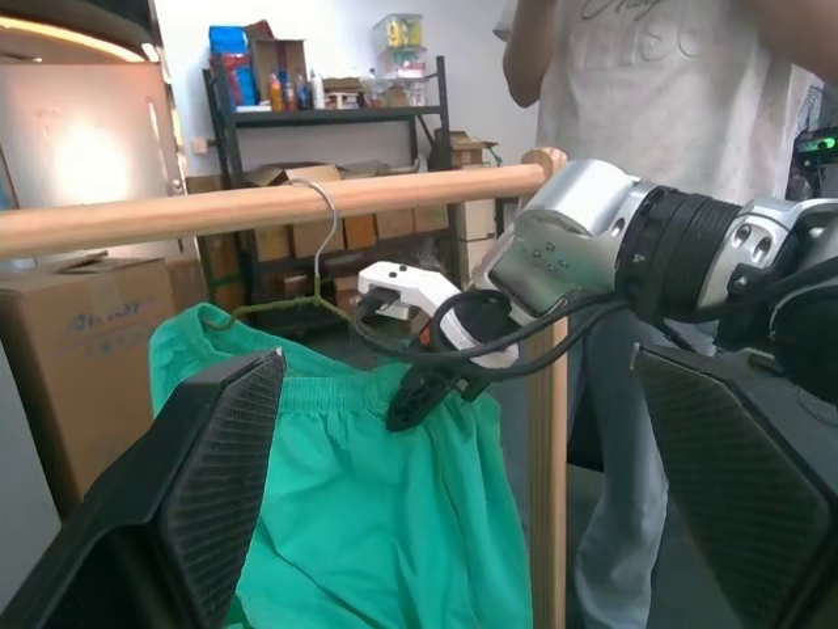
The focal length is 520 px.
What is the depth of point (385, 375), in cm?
34.1
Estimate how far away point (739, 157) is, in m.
0.692
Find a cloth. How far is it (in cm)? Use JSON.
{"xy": [668, 91], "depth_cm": 70.1}
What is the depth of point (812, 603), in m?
0.063
